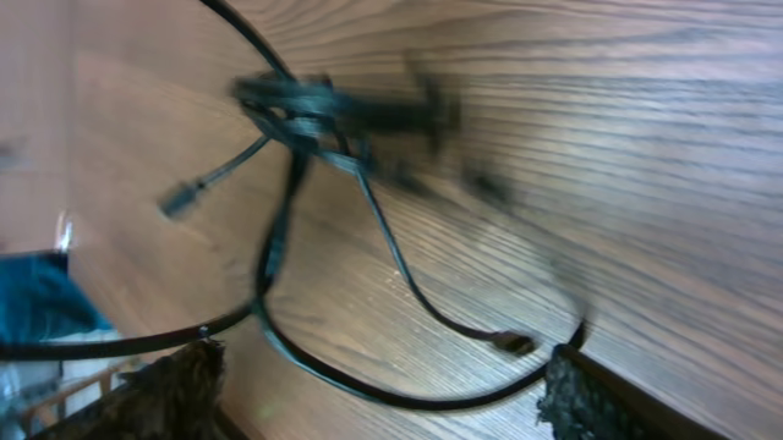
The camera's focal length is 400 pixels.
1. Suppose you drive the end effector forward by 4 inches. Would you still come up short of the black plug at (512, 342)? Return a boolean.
true
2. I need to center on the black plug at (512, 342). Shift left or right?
right
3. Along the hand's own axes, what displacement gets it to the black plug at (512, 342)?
3.3 inches right / 4.7 inches down / 5.6 inches forward
